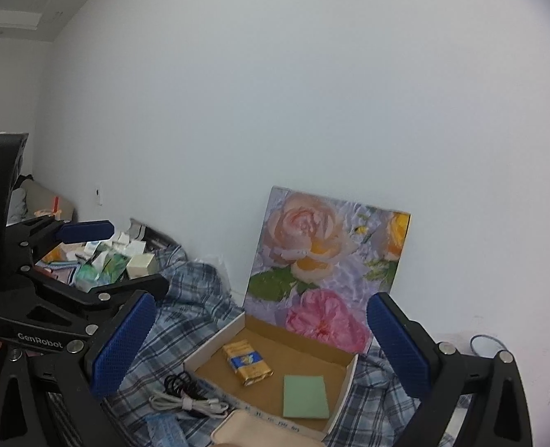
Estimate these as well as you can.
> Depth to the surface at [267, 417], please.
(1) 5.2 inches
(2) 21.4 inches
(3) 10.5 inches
3
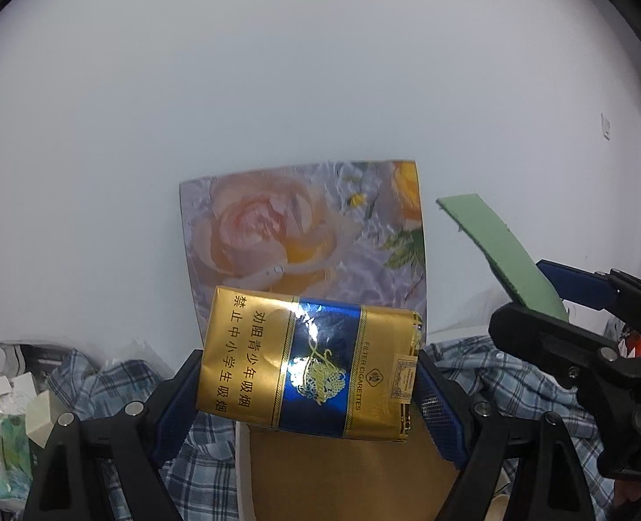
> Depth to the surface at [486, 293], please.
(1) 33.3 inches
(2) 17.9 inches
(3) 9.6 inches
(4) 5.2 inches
2
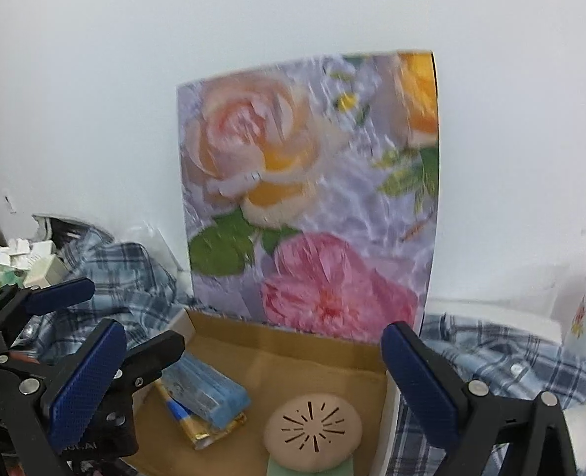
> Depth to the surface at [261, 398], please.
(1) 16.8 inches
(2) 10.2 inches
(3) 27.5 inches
2
